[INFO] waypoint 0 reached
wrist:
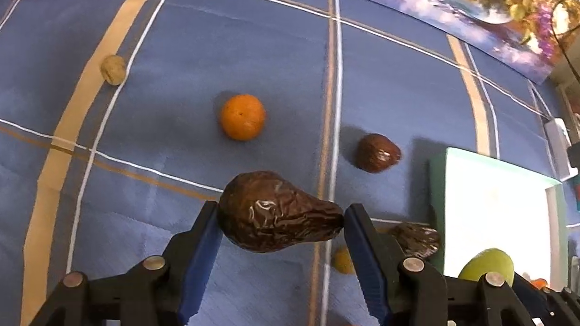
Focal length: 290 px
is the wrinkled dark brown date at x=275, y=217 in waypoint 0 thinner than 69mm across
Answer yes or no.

yes

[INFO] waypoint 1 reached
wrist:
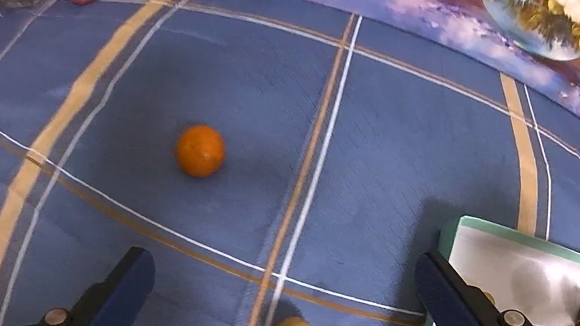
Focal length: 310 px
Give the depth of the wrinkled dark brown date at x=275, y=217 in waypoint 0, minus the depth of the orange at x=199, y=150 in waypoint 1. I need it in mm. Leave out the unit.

-109

